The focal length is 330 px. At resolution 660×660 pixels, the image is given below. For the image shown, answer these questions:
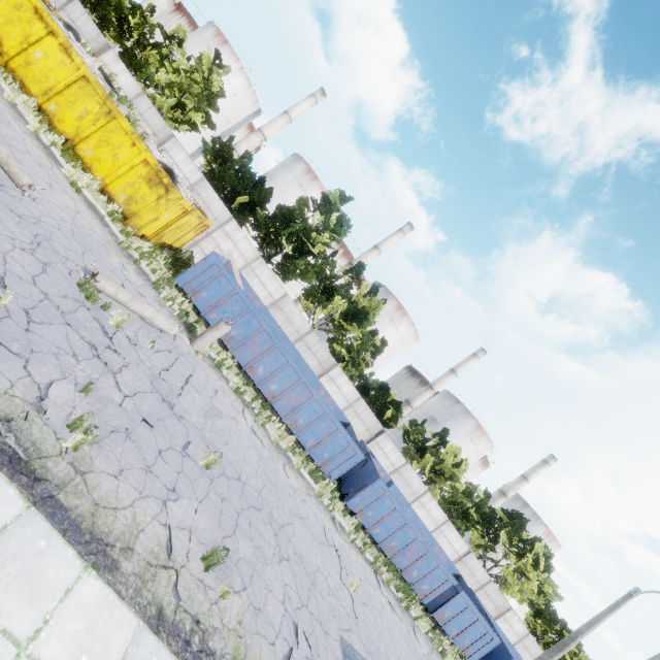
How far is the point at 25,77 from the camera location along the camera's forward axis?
1262cm

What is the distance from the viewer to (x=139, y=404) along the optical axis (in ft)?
22.8

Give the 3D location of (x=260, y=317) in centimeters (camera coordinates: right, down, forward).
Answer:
(-309, -57, 1466)

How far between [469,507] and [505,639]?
8775 mm

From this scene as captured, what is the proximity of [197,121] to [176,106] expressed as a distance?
1.46m

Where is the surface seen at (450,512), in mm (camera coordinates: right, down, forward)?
(11172, 16926, 30688)

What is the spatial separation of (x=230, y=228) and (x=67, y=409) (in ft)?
57.5

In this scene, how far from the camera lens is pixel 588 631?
14.6 m

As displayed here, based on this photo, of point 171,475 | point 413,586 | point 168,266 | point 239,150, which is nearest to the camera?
point 171,475

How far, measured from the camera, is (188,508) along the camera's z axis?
20.5 feet

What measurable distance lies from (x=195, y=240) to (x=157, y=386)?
15144mm

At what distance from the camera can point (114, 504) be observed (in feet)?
16.3

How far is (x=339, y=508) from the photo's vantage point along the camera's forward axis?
14.7 meters

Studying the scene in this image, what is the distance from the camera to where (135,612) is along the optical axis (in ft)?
13.9

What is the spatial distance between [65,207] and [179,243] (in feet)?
27.1

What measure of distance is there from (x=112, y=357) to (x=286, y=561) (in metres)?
6.42

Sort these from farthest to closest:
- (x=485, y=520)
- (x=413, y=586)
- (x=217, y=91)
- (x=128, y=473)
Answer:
(x=485, y=520)
(x=217, y=91)
(x=413, y=586)
(x=128, y=473)

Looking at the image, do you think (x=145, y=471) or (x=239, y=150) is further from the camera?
(x=239, y=150)

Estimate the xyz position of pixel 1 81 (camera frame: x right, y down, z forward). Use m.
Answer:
(-10.97, -8.28, 11.02)

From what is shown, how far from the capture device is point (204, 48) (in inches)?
1826

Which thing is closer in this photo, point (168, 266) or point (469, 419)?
point (168, 266)

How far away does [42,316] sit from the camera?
604cm
